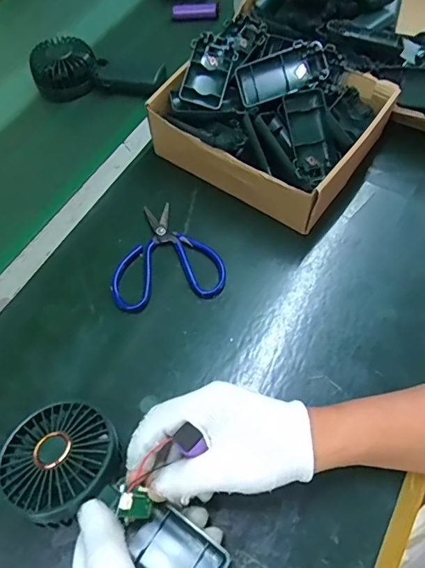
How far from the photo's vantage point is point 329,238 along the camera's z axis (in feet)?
1.520

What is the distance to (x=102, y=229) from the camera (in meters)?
0.483

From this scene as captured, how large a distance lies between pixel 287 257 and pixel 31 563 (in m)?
0.344

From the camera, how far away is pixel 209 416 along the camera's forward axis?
0.305m

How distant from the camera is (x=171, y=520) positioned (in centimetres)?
31.3

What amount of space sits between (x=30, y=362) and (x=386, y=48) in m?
0.535

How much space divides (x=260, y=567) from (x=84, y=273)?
0.305 metres

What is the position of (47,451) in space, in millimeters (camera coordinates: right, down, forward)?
(-121, 122, 328)

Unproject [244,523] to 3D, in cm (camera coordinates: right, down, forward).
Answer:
(2.5, 18.6, 34.7)

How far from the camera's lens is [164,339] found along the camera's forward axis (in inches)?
16.62

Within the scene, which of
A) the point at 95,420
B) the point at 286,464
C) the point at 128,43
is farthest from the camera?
the point at 128,43

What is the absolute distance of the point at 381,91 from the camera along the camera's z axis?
0.485 m

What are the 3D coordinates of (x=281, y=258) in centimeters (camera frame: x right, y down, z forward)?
(7.2, -2.6, 46.3)

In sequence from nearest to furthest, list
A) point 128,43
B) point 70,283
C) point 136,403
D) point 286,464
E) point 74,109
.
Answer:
1. point 286,464
2. point 136,403
3. point 70,283
4. point 74,109
5. point 128,43

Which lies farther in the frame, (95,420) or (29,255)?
(29,255)

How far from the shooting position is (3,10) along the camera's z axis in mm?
736

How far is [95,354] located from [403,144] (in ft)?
1.367

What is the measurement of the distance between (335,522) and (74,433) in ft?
0.699

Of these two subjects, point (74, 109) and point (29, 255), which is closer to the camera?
point (29, 255)

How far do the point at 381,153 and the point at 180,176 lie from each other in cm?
23.0

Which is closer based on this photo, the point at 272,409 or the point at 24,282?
the point at 272,409

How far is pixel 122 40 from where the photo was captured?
0.716 metres

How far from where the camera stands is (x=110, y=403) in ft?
1.290
